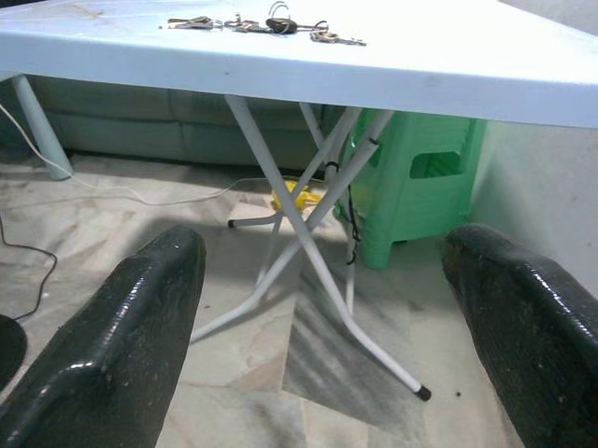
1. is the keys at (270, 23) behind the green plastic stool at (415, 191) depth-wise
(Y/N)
N
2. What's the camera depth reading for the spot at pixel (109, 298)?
2.6 inches
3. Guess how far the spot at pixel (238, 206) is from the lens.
56.2 inches
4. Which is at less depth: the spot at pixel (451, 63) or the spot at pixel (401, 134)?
The spot at pixel (451, 63)
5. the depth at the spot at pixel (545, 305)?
2.5 inches
